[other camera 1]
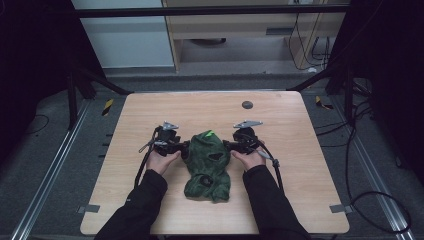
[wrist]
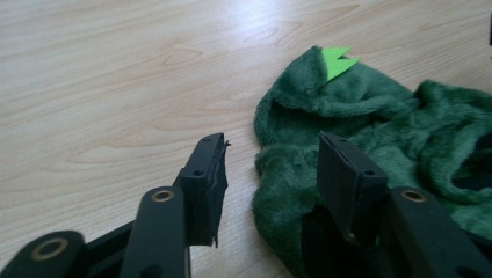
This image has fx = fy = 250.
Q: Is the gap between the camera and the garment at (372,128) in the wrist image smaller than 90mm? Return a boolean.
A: false
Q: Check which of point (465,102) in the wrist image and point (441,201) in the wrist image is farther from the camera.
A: Of the pair point (465,102) in the wrist image and point (441,201) in the wrist image, the one farther out is point (465,102) in the wrist image.
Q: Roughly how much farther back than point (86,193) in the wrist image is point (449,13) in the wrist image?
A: From the viewpoint, point (449,13) in the wrist image is farther than point (86,193) in the wrist image by approximately 116mm.
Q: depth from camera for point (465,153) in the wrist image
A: Point (465,153) in the wrist image lies at roughly 137mm from the camera.
